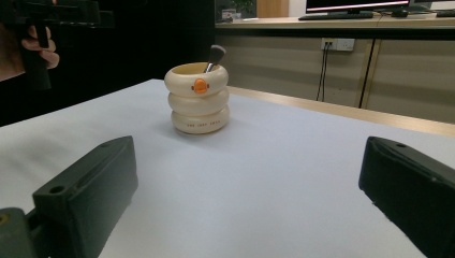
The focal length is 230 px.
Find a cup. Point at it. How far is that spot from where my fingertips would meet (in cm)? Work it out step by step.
Where the fingertips would meet: at (245, 142), depth ≈ 11.2 cm
Cup: at (197, 105), depth ≈ 35.2 cm
Forward = object depth − fingertip depth = 35.2 − 11.2 = 24.0 cm
Right of the fingertips ≈ -5.3 cm
Down from the fingertips ≈ -4.1 cm
Distance = √(forward² + right² + down²) = √(24.0² + (-5.3)² + (-4.1)²) = 24.9 cm
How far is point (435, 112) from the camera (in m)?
1.220
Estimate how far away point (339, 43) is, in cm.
130.1
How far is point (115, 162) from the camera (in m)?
0.073
